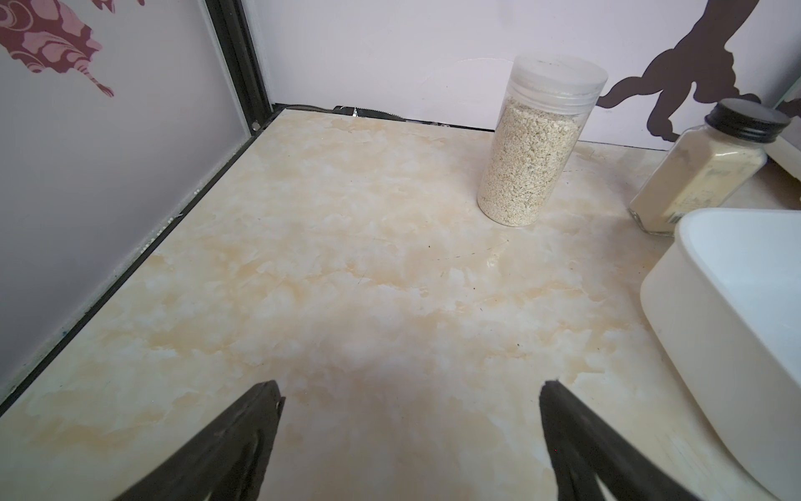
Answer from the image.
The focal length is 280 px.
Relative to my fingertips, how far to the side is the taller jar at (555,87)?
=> 10.2 centimeters to the right.
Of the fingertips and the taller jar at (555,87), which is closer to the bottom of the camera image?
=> The fingertips.
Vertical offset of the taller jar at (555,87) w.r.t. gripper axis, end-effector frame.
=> 8.9 centimeters up.
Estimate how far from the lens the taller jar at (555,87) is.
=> 18.8 centimeters.
